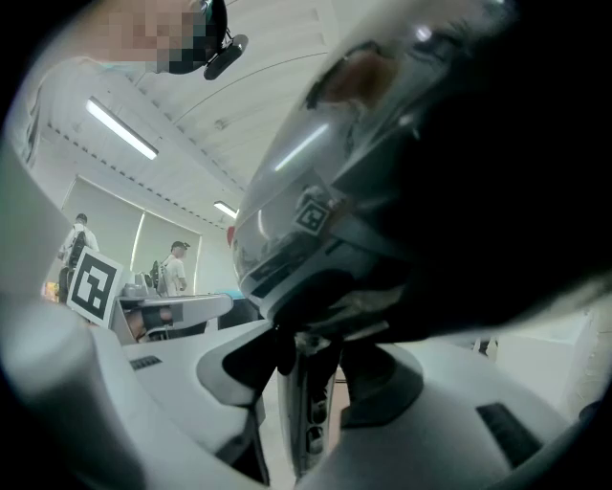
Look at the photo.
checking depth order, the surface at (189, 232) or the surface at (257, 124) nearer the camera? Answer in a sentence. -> For the surface at (189, 232) versus the surface at (257, 124), closer to the camera is the surface at (257, 124).
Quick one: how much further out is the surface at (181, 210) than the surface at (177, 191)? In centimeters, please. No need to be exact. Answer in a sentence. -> From the camera, the surface at (181, 210) is more distant than the surface at (177, 191) by 62 centimetres.
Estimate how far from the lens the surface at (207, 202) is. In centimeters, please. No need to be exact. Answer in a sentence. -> Judging by eye, the surface at (207, 202) is 284 centimetres from the camera.
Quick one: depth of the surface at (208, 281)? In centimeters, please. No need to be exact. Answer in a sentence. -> From the lens, the surface at (208, 281) is about 375 centimetres away.
